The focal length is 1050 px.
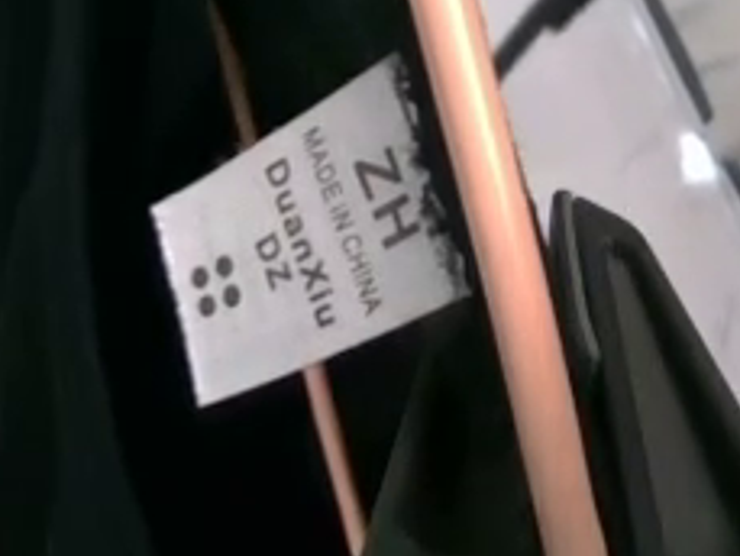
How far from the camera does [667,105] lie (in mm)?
1704

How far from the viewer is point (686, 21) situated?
1745 millimetres

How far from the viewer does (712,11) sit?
1699mm

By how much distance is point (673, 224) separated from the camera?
5.222 ft

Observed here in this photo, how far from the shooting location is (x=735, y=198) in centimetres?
166.6

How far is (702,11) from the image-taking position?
1720 millimetres
